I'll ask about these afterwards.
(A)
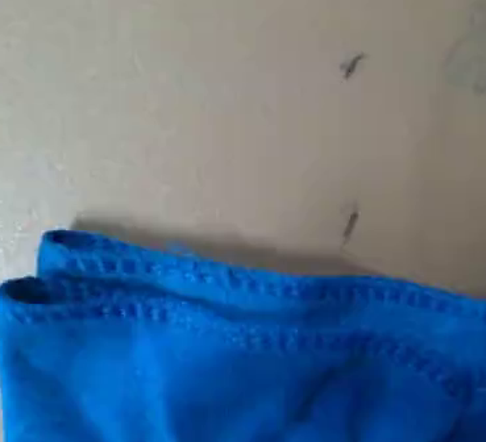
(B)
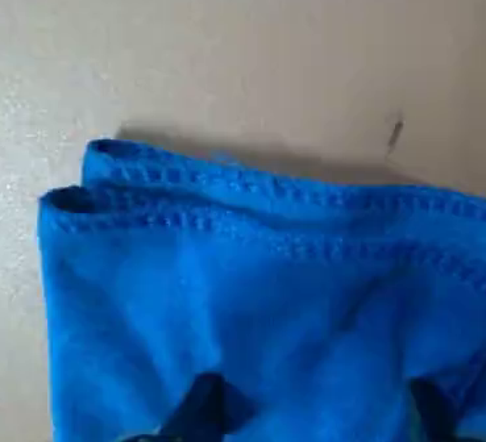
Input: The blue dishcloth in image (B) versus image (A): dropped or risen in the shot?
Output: risen
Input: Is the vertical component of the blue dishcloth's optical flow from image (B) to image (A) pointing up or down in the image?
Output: down
